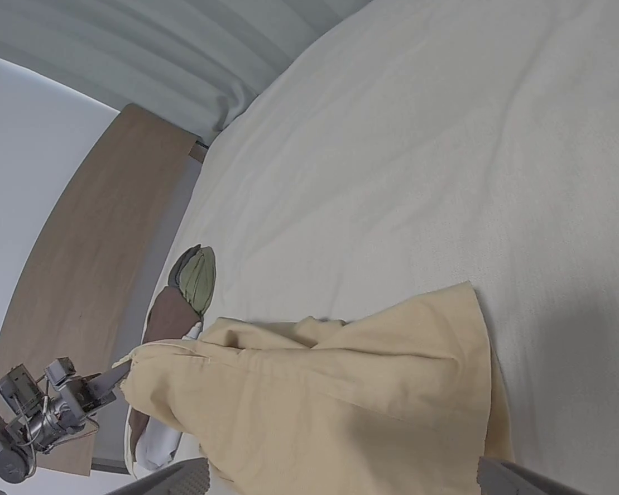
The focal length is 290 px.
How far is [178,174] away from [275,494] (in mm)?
1379

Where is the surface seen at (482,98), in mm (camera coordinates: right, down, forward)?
(170, -162, 261)

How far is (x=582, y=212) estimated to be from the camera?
0.471 ft

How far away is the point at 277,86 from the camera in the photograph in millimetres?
1043

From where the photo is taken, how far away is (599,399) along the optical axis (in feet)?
0.302

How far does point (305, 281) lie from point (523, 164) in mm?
251

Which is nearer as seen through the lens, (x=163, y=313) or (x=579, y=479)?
(x=579, y=479)

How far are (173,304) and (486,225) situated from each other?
606mm

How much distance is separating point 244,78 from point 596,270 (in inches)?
54.28

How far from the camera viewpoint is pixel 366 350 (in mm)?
177

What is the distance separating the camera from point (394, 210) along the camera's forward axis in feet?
0.921

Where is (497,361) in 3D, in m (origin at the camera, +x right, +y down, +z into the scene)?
(0.113, 0.064, 0.143)

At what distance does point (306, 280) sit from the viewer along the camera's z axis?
0.344m

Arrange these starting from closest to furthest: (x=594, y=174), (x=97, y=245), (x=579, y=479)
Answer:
(x=579, y=479), (x=594, y=174), (x=97, y=245)

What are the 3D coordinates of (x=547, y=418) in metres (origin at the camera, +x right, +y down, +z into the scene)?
(0.132, 0.088, 0.108)

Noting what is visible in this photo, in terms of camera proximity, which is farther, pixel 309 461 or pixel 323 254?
pixel 323 254

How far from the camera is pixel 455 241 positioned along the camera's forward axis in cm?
21.2

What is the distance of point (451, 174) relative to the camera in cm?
24.4

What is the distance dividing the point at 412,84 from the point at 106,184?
1182mm

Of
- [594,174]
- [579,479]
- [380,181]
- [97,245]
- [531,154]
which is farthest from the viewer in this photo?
[97,245]

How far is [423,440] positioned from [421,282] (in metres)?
0.125

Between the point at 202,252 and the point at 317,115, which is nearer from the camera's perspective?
the point at 317,115

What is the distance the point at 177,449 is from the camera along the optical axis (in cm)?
42.0
